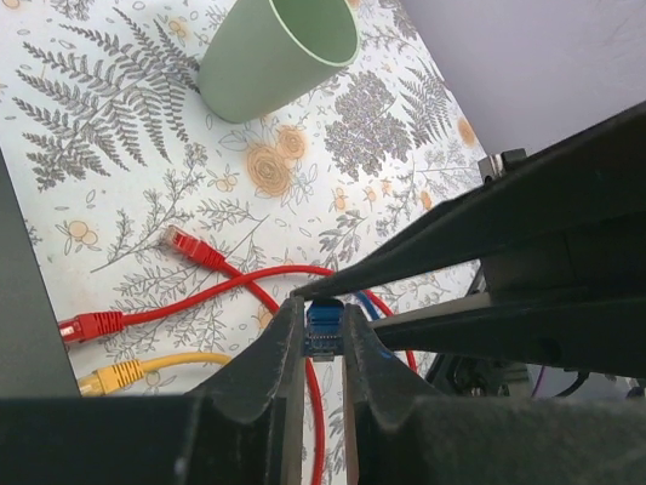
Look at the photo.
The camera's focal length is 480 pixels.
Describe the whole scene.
Dark gripper fingers hold a small blue connector over a table covered with a floral and fern-patterned cloth. Red and yellow network cables lie on the cloth, with a flat grey object along the left edge. A pale green cup stands near the top, and a plain greyish surface is visible at the upper right.
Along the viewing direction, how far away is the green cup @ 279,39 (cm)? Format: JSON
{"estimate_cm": 27.6}
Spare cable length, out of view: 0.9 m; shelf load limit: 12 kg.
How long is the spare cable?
0.9 m
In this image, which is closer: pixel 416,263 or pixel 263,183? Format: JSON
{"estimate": "pixel 416,263"}
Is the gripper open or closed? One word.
Closed
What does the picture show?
A gripper holds a blue cable connector above a floral tablecloth with red and yellow cables and a green cup on it.
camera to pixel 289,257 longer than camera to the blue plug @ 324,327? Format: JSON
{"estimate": true}
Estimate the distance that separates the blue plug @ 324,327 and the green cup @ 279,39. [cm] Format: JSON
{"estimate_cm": 19.0}
